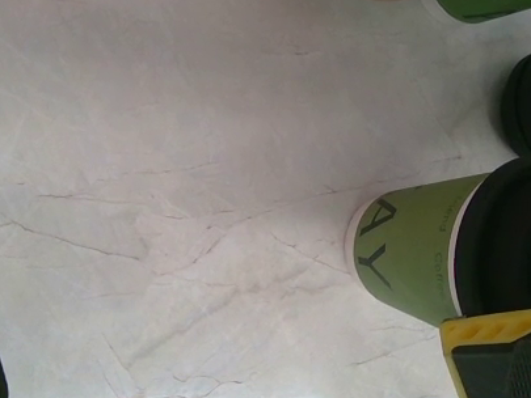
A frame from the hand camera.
Is the dark green cup @ [414, 250] to the gripper's left or to its right?
Answer: right
Measured only along the gripper's pointing direction, how far away from the fingertips is the dark green cup @ [414, 250]? Write numbers in words.
Answer: five inches
